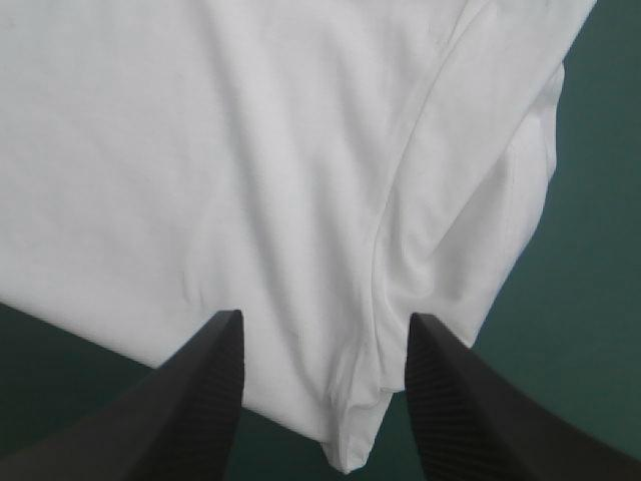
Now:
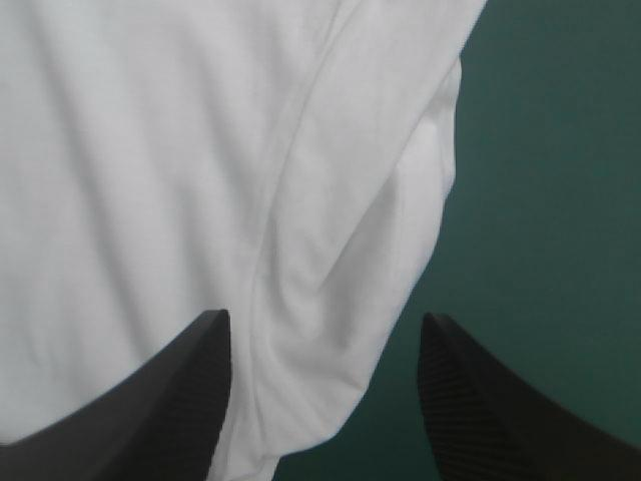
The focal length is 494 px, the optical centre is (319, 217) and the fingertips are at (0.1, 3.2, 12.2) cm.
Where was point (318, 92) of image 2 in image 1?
[440, 84]
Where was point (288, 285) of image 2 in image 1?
[406, 246]
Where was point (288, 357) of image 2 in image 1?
[403, 308]
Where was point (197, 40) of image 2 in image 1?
[337, 43]
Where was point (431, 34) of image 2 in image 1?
[540, 41]
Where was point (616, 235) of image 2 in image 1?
out of view
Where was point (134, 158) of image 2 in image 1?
[280, 137]
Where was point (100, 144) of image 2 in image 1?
[253, 125]
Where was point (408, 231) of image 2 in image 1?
[516, 204]
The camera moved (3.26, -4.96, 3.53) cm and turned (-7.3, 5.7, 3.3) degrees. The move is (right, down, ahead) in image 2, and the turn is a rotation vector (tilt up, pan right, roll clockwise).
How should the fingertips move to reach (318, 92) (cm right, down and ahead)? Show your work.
Same point in image 1: (440, 84)
Lens distortion: small
Corrected for the turn = (440, 84) rotated by (7.3, -5.7, -3.3) degrees = (383, 11)
Shift in y = 11 - 92 = -81 px
Pixels from centre = 11 - 217 = -206 px
Depth = (focal length * move down - pixels from centre * move ahead) / shift = (494 * (-4.96) - (-206) * 3.53) / (-81) = (-2450.24 - (-727.18)) / (-81) = -1723.06 / (-81) = 21.3 cm
Right of the camera = (x - centre x) * depth / focal length = (318 - 319) * 21.3 / 494 = 0.0 cm
Down from the camera = (y - centre y) * depth / focal length = (92 - 217) * 21.3 / 494 = -5.4 cm
Offset = (right, down, depth) - fingertips = (0.0, -5.4, 21.3) - (0.1, 3.2, 12.2) = (-0.1, -8.6, 9.1) cm
Between the fingers? no
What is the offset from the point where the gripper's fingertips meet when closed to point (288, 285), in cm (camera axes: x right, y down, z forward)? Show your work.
Same point in image 1: (406, 246)
Lens distortion: small
Corrected for the turn = (406, 246) rotated by (7.3, -5.7, -3.3) degrees = (356, 179)
Shift in y = 179 - 285 = -106 px
Pixels from centre = 179 - 217 = -38 px
Depth = (focal length * move down - pixels from centre * move ahead) / shift = (494 * (-4.96) - (-38) * 3.53) / (-106) = (-2450.24 - (-134.14)) / (-106) = -2316.1 / (-106) = 21.8 cm
Right of the camera = (x - centre x) * depth / focal length = (288 - 319) * 21.8 / 494 = -1.4 cm
Down from the camera = (y - centre y) * depth / focal length = (285 - 217) * 21.8 / 494 = 3.0 cm
Offset = (right, down, depth) - fingertips = (-1.4, 3.0, 21.8) - (0.1, 3.2, 12.2) = (-1.5, -0.2, 9.6) cm
Between the fingers? no
